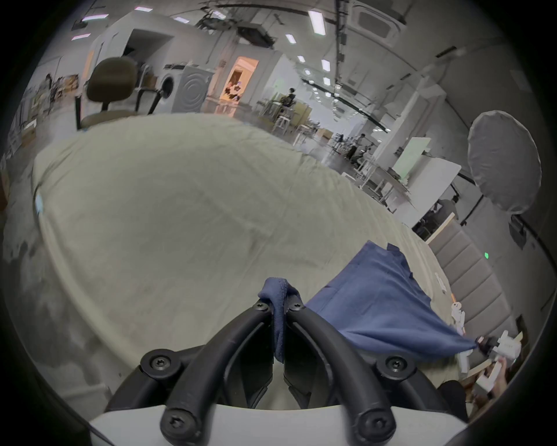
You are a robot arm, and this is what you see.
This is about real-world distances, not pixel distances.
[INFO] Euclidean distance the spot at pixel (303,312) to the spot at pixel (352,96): 8.77 metres
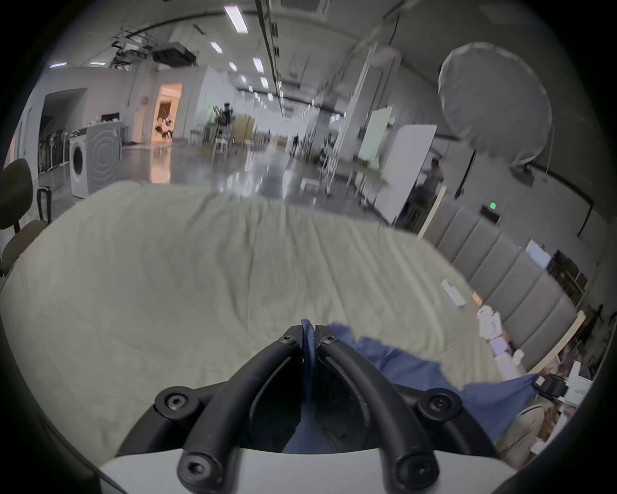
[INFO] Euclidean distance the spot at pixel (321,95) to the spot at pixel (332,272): 8.08 metres
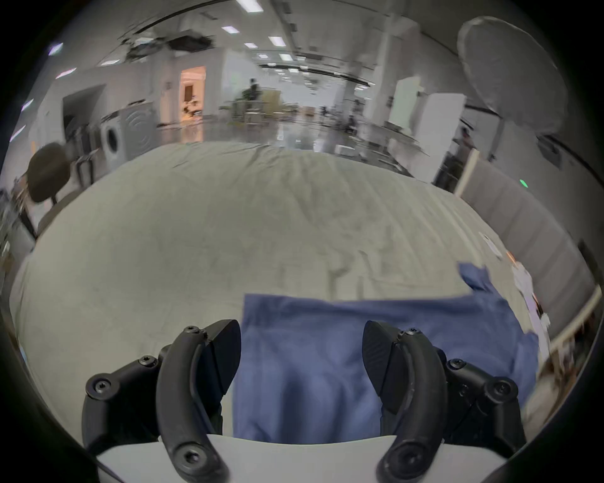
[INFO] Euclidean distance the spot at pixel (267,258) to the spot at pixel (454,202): 1.01 metres
